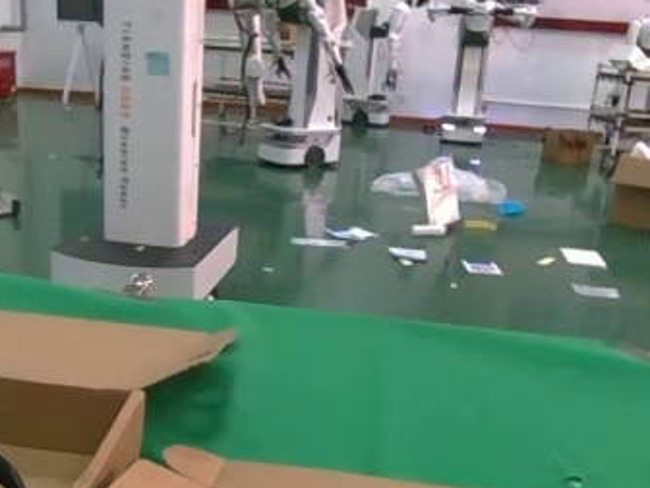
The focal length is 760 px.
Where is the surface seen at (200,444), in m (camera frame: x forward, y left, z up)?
(0.520, 0.088, -0.141)

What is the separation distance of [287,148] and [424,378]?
16.809 ft

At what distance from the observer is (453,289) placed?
3.360 m

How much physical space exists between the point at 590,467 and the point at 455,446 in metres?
0.094

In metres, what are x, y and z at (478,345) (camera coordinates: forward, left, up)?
(0.738, -0.147, -0.099)

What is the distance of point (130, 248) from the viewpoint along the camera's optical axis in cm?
260.8

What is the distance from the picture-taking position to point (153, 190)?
260.2cm

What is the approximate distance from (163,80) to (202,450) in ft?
7.078

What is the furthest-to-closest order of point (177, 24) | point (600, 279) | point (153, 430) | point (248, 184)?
1. point (248, 184)
2. point (600, 279)
3. point (177, 24)
4. point (153, 430)

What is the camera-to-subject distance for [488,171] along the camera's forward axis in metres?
6.007

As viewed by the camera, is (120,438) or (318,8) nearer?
(120,438)

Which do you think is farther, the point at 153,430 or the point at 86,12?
the point at 86,12

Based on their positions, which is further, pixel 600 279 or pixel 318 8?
pixel 318 8

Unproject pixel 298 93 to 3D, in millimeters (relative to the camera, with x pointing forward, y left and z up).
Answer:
(5713, 203, 1104)

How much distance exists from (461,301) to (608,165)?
11.633ft

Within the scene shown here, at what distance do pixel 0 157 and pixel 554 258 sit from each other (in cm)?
382.8

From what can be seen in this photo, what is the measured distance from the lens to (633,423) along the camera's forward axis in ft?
2.004

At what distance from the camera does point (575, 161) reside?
6509 mm

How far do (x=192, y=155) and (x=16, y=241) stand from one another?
1392 mm

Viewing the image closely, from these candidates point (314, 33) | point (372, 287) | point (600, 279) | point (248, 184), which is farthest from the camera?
point (314, 33)

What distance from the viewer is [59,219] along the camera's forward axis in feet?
13.079

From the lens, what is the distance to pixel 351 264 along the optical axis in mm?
3584

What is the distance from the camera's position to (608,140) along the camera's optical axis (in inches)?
250.92
